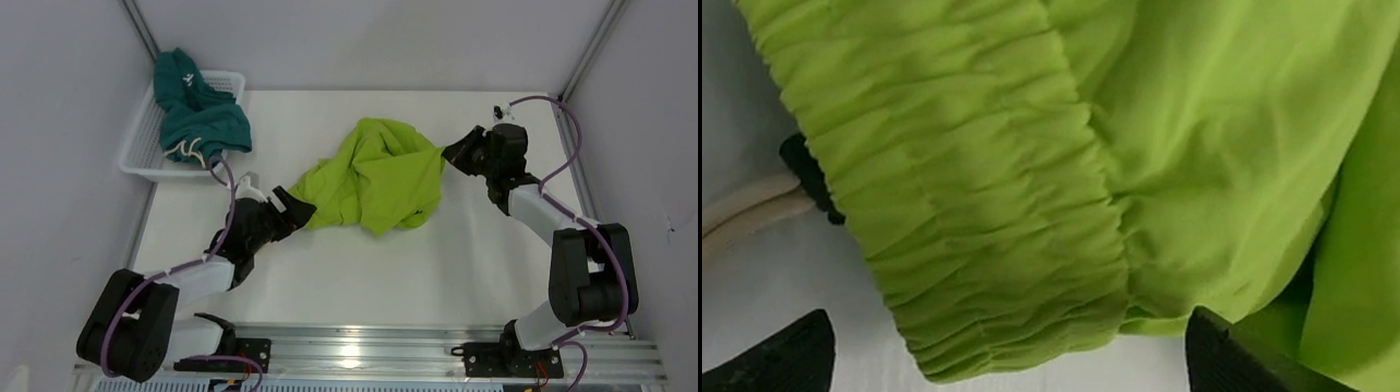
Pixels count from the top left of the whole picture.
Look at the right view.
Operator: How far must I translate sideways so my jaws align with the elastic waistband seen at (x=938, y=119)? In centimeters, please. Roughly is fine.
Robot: left by 1 cm
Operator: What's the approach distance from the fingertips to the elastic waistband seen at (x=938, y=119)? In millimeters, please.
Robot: 14 mm
